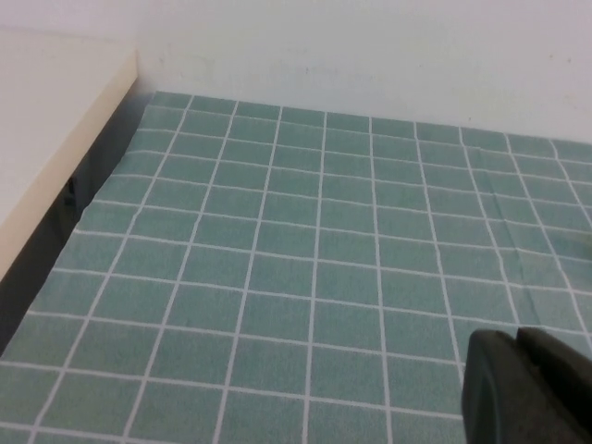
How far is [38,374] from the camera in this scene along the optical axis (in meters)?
0.335

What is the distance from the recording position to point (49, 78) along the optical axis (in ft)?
1.725

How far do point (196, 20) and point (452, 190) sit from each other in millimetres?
315

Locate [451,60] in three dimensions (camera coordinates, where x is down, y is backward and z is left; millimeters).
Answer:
(-181, -606, -165)

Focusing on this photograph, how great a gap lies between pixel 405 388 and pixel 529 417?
0.929 feet

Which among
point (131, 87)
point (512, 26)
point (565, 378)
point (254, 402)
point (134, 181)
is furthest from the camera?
point (131, 87)

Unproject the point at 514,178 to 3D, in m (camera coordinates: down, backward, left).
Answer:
(-0.052, -0.571, -0.219)

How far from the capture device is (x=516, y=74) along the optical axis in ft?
2.009

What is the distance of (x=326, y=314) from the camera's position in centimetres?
39.7

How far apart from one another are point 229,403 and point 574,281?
0.949 ft

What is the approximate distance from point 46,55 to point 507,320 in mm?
491

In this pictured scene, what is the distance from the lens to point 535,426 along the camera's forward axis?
7.9 cm

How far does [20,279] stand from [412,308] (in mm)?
292

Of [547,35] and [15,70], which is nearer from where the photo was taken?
[15,70]

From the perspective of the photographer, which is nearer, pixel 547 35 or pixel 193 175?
pixel 193 175

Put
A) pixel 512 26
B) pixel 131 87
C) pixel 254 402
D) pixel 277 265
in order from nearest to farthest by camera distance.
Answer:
pixel 254 402, pixel 277 265, pixel 512 26, pixel 131 87

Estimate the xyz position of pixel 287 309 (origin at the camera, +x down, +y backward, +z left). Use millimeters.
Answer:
(56, -397, 7)

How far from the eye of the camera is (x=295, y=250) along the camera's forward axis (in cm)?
44.9

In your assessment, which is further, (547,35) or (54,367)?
(547,35)

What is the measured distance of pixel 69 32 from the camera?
0.604 metres

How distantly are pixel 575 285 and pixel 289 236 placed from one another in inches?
8.98

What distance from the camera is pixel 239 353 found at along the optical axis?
362 millimetres

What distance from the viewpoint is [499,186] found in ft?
1.820
